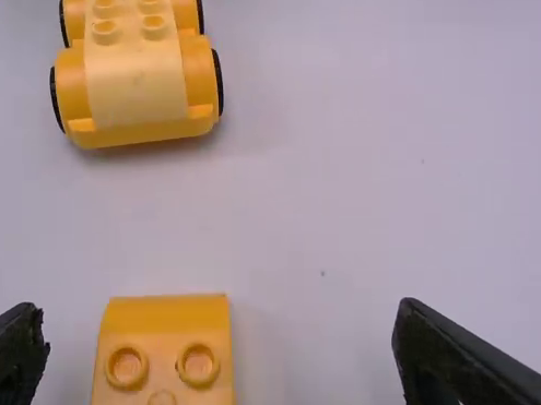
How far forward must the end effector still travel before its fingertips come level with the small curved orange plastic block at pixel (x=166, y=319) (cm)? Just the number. 0.5
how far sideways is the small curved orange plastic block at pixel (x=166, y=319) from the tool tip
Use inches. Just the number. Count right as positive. -0.5
